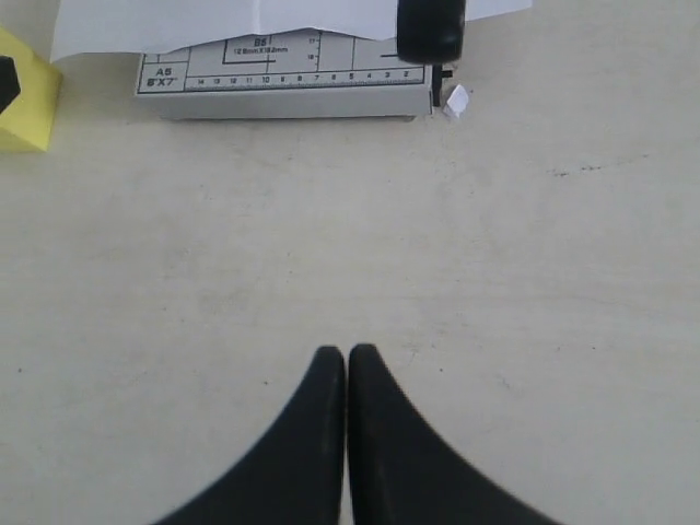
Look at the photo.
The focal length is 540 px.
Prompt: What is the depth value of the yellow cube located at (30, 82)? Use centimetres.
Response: Estimated at 36.3 cm.

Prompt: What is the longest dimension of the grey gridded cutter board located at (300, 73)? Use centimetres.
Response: Looks like 17.6 cm.

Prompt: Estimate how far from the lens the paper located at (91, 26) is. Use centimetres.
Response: I'd say 34.9 cm.

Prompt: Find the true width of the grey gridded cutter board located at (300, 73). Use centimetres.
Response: Looks like 4.8 cm.

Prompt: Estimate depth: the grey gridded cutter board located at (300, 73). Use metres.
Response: Looks like 0.310 m.

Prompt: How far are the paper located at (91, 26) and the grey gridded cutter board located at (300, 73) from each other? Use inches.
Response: The distance is about 5.8 in.

